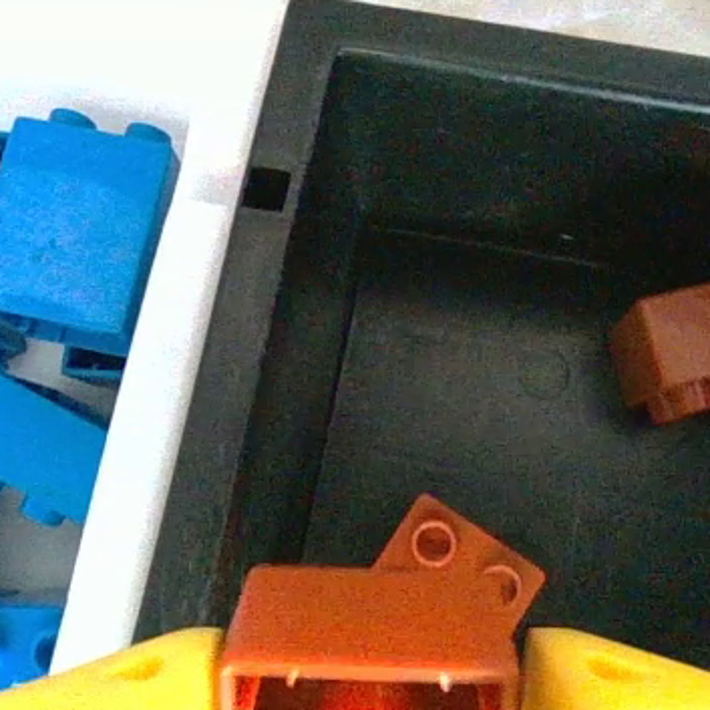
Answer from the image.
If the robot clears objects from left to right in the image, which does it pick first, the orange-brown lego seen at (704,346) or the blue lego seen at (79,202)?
the blue lego
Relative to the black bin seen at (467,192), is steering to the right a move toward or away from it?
toward
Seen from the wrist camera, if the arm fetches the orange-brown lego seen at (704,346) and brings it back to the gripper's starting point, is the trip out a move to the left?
no
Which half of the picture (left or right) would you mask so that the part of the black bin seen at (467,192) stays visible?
left
